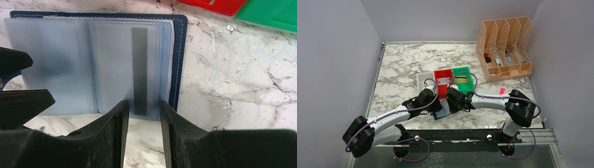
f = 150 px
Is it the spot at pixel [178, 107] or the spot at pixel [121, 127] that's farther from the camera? The spot at pixel [178, 107].
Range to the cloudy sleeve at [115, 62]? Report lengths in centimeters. It's 14.0 centimetres away.
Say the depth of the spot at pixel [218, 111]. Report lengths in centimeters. Somewhere near 15.0 centimetres.
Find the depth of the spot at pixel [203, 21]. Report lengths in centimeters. Approximately 12.0 centimetres.
